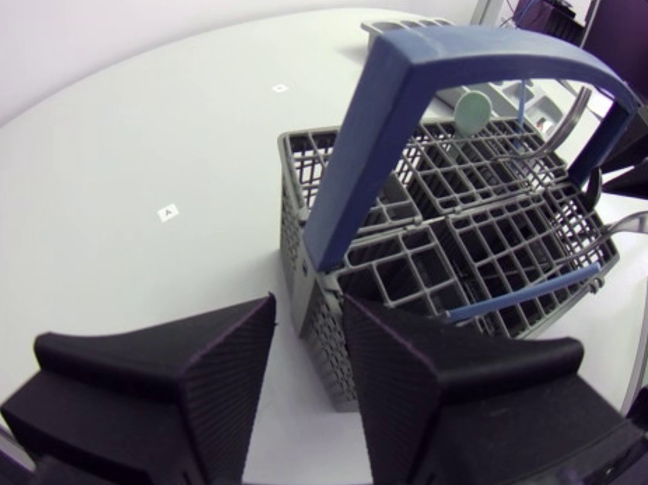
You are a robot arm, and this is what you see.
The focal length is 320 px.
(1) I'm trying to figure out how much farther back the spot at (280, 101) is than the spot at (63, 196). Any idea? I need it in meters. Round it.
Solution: 0.12 metres
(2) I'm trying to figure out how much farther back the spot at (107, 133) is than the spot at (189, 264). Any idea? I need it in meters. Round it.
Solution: 0.06 metres
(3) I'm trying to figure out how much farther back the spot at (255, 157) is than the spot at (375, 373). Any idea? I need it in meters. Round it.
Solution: 0.24 metres
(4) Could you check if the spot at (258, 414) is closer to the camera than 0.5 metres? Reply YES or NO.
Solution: YES
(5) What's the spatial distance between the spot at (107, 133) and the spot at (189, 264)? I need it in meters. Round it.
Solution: 0.23 metres
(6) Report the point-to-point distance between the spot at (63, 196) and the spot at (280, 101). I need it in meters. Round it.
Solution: 0.29 metres
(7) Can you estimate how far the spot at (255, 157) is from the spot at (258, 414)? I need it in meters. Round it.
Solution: 0.24 metres
